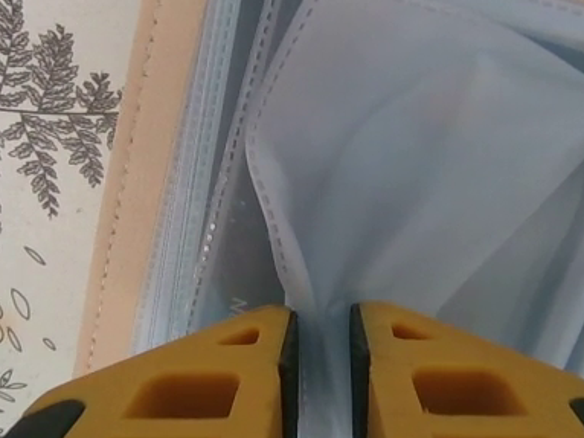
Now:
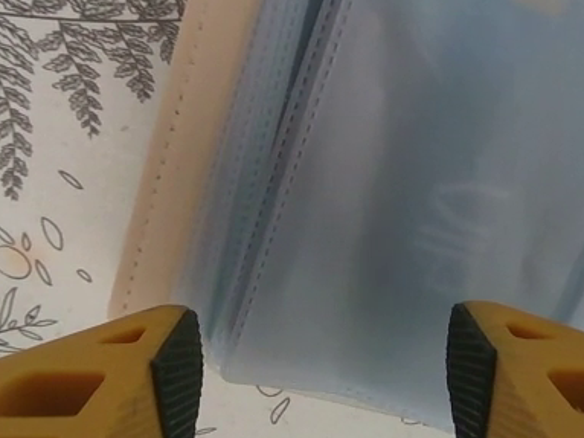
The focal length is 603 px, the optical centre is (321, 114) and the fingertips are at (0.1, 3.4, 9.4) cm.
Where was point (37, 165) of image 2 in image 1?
[6, 241]
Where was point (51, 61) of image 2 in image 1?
[15, 149]
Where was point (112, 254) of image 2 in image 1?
[72, 324]
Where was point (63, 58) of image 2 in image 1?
[25, 146]
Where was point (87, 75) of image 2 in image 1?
[46, 162]
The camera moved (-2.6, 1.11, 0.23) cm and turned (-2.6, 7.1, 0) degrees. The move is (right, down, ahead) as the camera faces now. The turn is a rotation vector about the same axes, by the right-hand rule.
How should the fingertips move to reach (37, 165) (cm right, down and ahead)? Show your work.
Same point in image 1: (6, 241)
Lens distortion: small
Corrected for the turn = (6, 241) rotated by (2.6, -7.1, 0) degrees = (-93, 221)
Shift in x = -93 - 37 = -130 px
Pixels from centre = -93 - 321 = -414 px
Depth = (focal length * move right - pixels from centre * move ahead) / shift = (603 * (-2.6) - (-414) * 0.23) / (-130) = (-1567.8 - (-95.22)) / (-130) = -1472.58 / (-130) = 11.3 cm
Right of the camera = (x - centre x) * depth / focal length = (37 - 321) * 11.3 / 603 = -5.3 cm
Down from the camera = (y - centre y) * depth / focal length = (165 - 114) * 11.3 / 603 = 1.0 cm
Offset = (right, down, depth) - fingertips = (-5.3, 1.0, 11.3) - (0.1, 3.4, 9.4) = (-5.4, -2.4, 1.9) cm
Is that point where the fingertips would close? no
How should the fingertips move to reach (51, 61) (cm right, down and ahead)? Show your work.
Same point in image 1: (15, 149)
Lens distortion: small
Corrected for the turn = (15, 149) rotated by (2.6, -7.1, 0) degrees = (-85, 123)
Shift in x = -85 - 51 = -136 px
Pixels from centre = -85 - 321 = -406 px
Depth = (focal length * move right - pixels from centre * move ahead) / shift = (603 * (-2.6) - (-406) * 0.23) / (-136) = (-1567.8 - (-93.38)) / (-136) = -1474.42 / (-136) = 10.8 cm
Right of the camera = (x - centre x) * depth / focal length = (51 - 321) * 10.8 / 603 = -4.8 cm
Down from the camera = (y - centre y) * depth / focal length = (61 - 114) * 10.8 / 603 = -0.9 cm
Offset = (right, down, depth) - fingertips = (-4.8, -0.9, 10.8) - (0.1, 3.4, 9.4) = (-4.9, -4.3, 1.4) cm
Is that point where the fingertips would close? no
